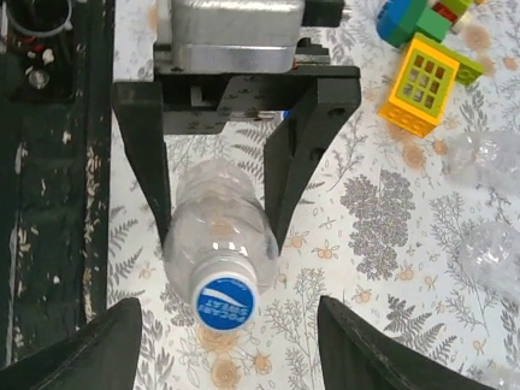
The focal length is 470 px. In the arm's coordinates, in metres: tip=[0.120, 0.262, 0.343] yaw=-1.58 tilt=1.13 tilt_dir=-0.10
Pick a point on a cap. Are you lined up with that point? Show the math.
Cap: at (225, 302)
Spot straight below the gripper: (207, 322)
Offset right in the image ~ 0.007 m
Offset up in the image ~ 0.008 m
Image right, in the arm's axes = (cos(yaw), sin(yaw)) = (cos(-1.58), sin(-1.58)) = (-0.009, -1.000)
Image up, in the arm's axes = (-sin(yaw), cos(yaw)) = (1.000, -0.009)
Move = offset right * image right + offset up * image up = 0.007 * (-0.009, -1.000) + 0.008 * (1.000, -0.009) = (0.008, -0.007) m
Goal = tip + move = (0.120, 0.262) + (0.008, -0.007) = (0.128, 0.255) m
Length of the move = sqrt(0.008**2 + (-0.007)**2) = 0.011 m
Lined up (within 0.02 m)? 0.011 < 0.02, so yes
